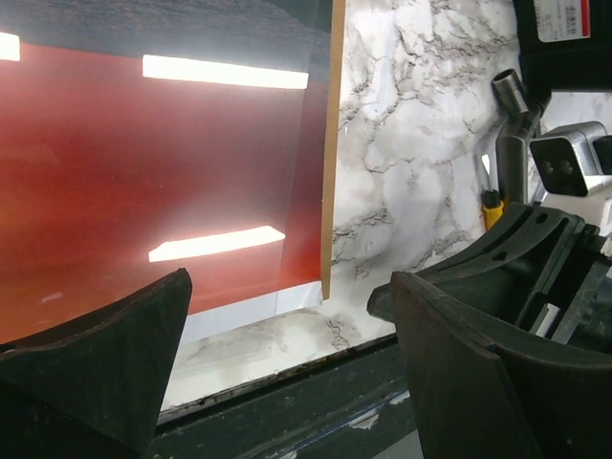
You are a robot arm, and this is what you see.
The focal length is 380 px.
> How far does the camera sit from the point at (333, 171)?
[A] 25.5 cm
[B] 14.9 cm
[A] 25.5 cm
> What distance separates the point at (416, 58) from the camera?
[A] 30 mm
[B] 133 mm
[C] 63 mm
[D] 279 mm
[D] 279 mm
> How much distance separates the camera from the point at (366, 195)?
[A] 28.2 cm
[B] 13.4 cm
[A] 28.2 cm
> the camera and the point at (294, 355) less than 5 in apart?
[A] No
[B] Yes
[A] No
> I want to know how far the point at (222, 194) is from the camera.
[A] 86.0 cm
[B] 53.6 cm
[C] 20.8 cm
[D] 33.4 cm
[C] 20.8 cm
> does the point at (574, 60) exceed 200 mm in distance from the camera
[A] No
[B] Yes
[B] Yes
